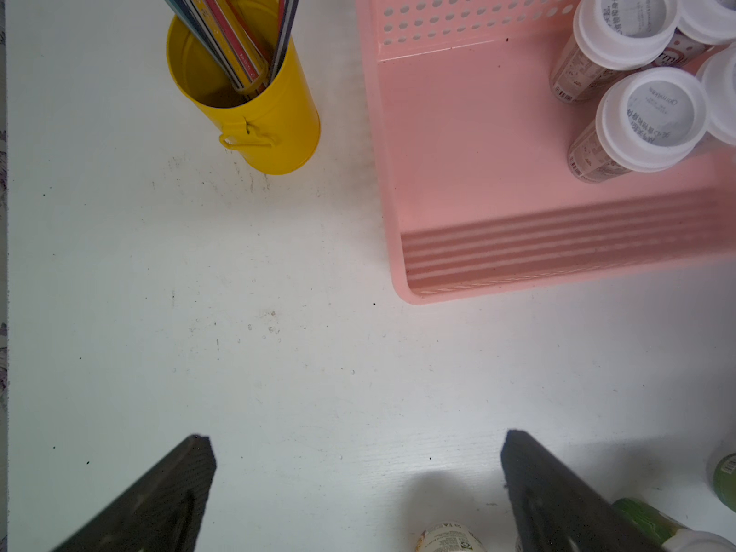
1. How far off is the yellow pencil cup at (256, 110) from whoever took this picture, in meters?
0.22 meters
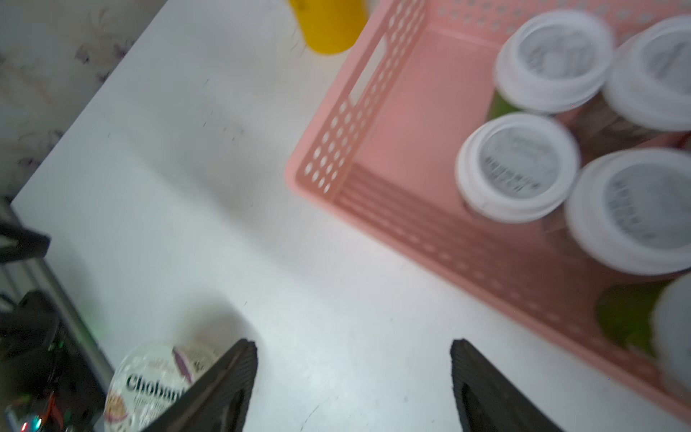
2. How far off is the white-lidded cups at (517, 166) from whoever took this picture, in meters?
0.16 meters
